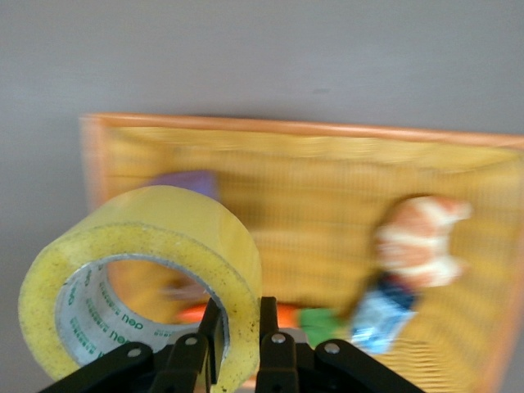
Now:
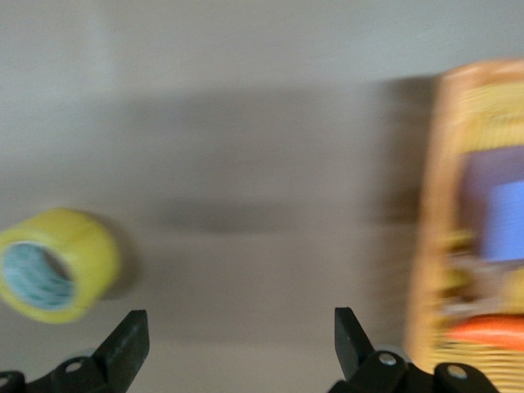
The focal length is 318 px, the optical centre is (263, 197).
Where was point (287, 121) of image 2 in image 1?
[47, 143]
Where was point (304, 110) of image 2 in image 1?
[57, 135]
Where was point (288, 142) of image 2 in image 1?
[50, 158]
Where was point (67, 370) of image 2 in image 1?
on the gripper
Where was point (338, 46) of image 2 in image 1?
[74, 91]
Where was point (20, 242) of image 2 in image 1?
out of view
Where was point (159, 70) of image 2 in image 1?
out of view
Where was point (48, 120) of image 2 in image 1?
out of view
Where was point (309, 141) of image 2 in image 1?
[64, 159]
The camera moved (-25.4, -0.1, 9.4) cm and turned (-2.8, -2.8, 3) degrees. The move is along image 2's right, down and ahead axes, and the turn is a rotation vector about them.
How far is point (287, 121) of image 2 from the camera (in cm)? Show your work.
In image 1: (47, 143)
Lens distortion: small
Corrected for the turn = (47, 143) rotated by (2.8, 2.8, -3) degrees = (64, 140)
Disparity in x = 64 - 287 = -223 px
Pixels from centre = 64 - 263 = -199 px
Depth = (focal length * move right - pixels from centre * move ahead) / disparity = (318 * (-25.4) - (-199) * 9.4) / (-223) = (-8077.2 - (-1870.6)) / (-223) = -6206.6 / (-223) = 27.8 cm
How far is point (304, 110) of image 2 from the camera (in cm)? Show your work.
In image 1: (57, 135)
Lens distortion: small
Corrected for the turn = (57, 135) rotated by (2.8, 2.8, -3) degrees = (73, 131)
Disparity in x = 73 - 304 = -231 px
Pixels from centre = 73 - 263 = -190 px
Depth = (focal length * move right - pixels from centre * move ahead) / disparity = (318 * (-25.4) - (-190) * 9.4) / (-231) = (-8077.2 - (-1786)) / (-231) = -6291.2 / (-231) = 27.2 cm
